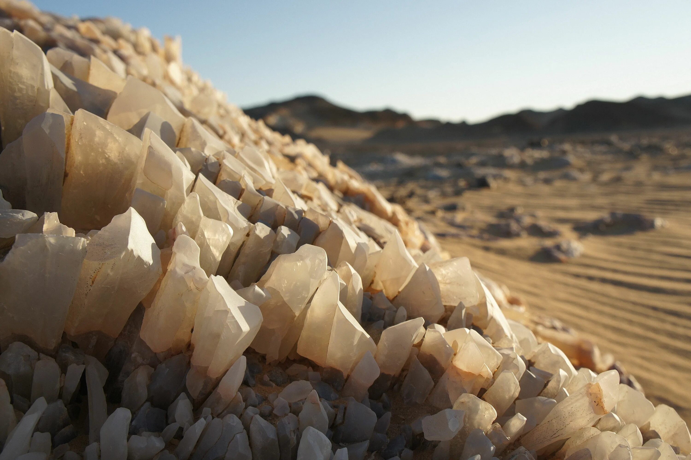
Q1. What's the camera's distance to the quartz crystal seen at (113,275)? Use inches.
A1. Approx. 20.0 inches.

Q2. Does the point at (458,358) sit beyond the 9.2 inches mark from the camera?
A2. Yes.

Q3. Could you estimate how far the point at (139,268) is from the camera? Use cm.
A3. Approx. 51.0 centimeters.

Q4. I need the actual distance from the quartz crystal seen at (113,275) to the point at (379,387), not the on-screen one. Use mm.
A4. Approx. 234 millimeters.

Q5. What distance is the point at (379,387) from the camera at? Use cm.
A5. Approx. 54.7 centimeters.

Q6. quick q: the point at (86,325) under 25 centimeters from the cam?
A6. No.

